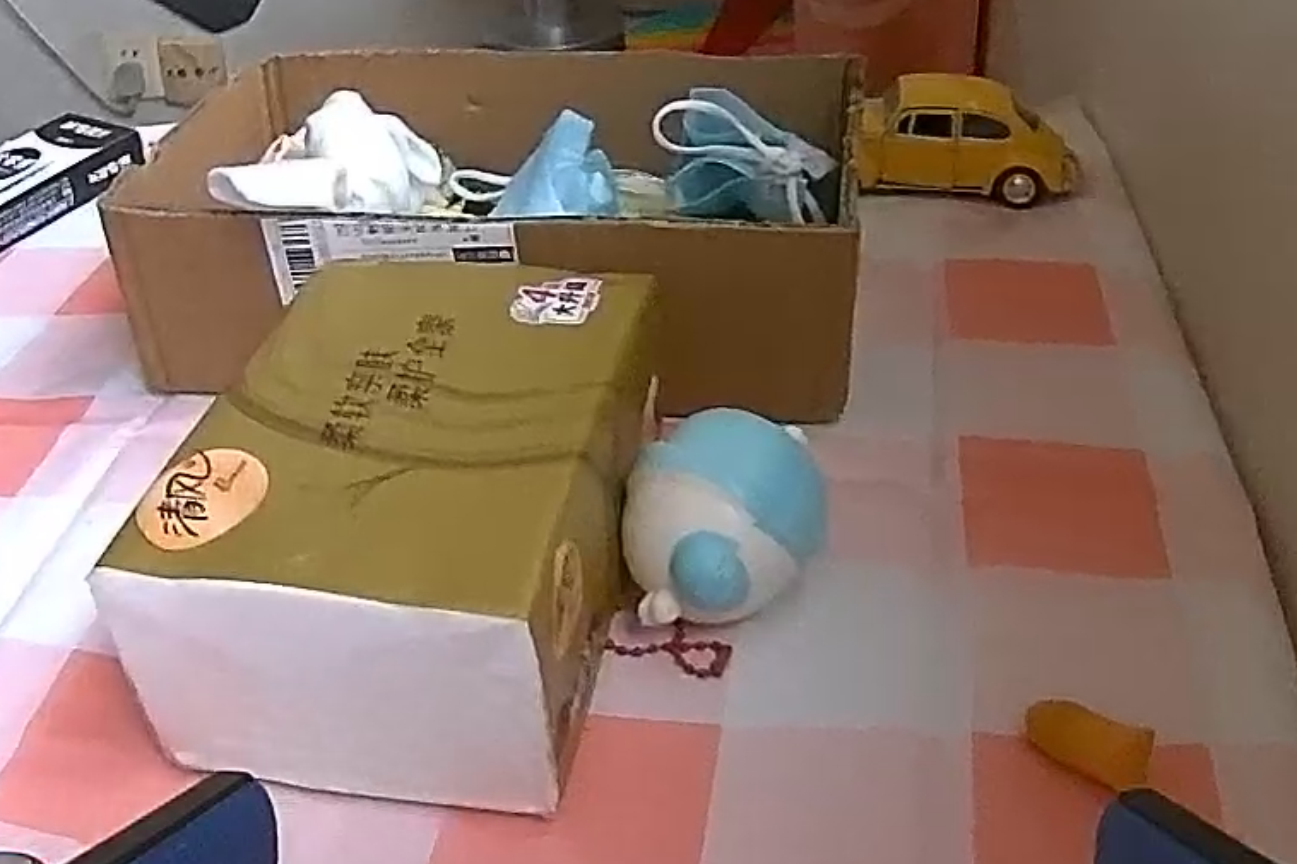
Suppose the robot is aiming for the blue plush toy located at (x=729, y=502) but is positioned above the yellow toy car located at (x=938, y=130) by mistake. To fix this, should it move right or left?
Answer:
left
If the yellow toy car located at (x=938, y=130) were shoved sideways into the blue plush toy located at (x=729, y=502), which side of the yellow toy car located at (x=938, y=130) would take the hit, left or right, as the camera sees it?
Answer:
left
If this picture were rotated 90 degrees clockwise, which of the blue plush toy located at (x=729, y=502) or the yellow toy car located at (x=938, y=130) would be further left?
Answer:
the blue plush toy
